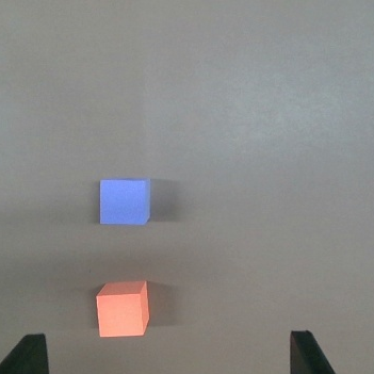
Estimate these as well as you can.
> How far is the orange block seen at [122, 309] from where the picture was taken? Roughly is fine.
The estimated depth of the orange block seen at [122, 309] from the camera is 573 millimeters.
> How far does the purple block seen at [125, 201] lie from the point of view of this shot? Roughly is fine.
The purple block seen at [125, 201] sits 555 millimeters from the camera.
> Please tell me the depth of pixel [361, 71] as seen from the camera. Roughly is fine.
Relative to the camera, pixel [361, 71] sits at a depth of 582 millimeters.
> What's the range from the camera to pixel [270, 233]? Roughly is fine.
Pixel [270, 233] has a depth from the camera of 614 millimeters.
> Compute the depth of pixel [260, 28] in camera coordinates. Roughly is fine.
In camera coordinates, pixel [260, 28] has a depth of 581 millimeters.
